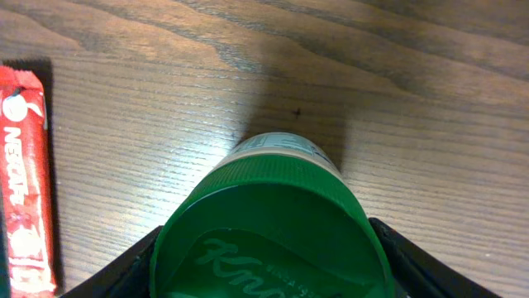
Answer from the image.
If this photo were rotated 360 degrees, which side would the red packet at (25, 176) be on, left or right? left
A tight bounding box around the green lid at (267, 236) must grow to also include the red packet at (25, 176). Which side edge has to be pushed outward, the left or right one? left
